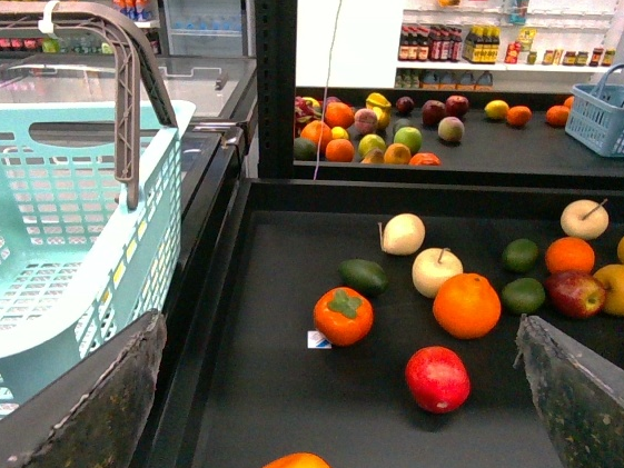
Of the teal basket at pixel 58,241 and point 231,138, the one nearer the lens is the teal basket at pixel 58,241.
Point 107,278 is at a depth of 23 centimeters.
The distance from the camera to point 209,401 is 56 centimeters.
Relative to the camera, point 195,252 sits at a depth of 60 centimeters.
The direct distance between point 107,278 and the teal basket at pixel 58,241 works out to 39 centimeters.
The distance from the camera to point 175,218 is 51 centimeters.
